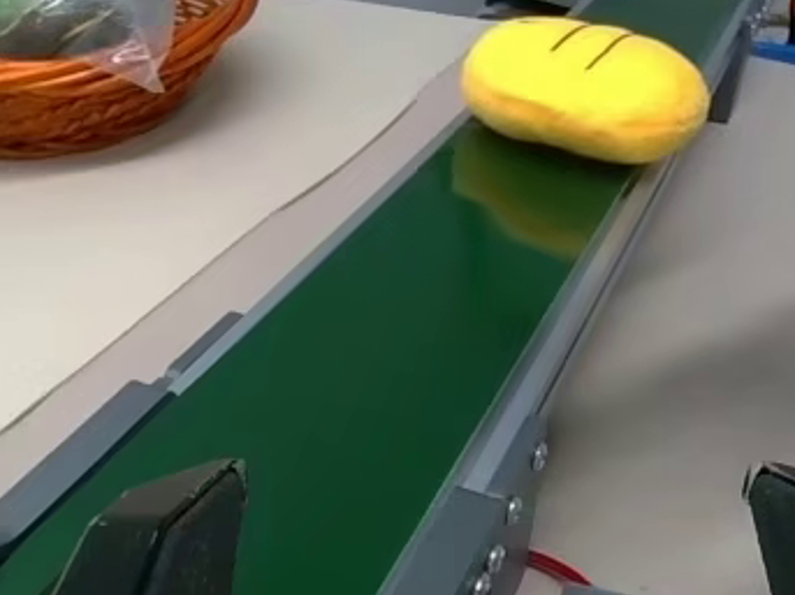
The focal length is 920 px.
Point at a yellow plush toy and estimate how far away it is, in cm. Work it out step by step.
Pixel: (585, 86)
Edge pixels: (464, 58), (704, 118)
Size in pixels = √((704 - 464)² + (118 - 58)²) = 247 px
Actual size ≈ 9.9 cm
Distance from the camera = focal length × actual size / size in pixels = 920 × 9.9 / 247 = 36.9 cm
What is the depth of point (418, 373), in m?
0.25
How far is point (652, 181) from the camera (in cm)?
35.3
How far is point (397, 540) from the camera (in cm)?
20.4
